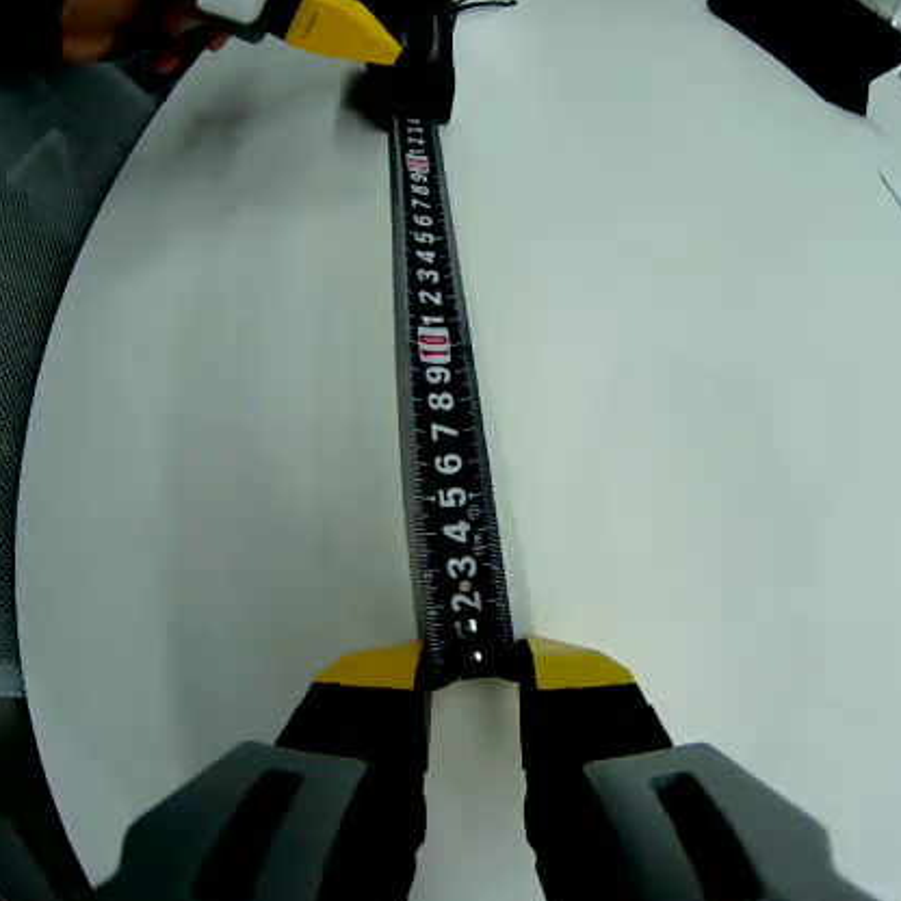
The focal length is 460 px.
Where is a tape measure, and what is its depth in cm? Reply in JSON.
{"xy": [451, 510], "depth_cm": 12.5}
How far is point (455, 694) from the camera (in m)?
0.119
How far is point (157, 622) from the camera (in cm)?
12.8
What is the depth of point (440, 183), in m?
0.178
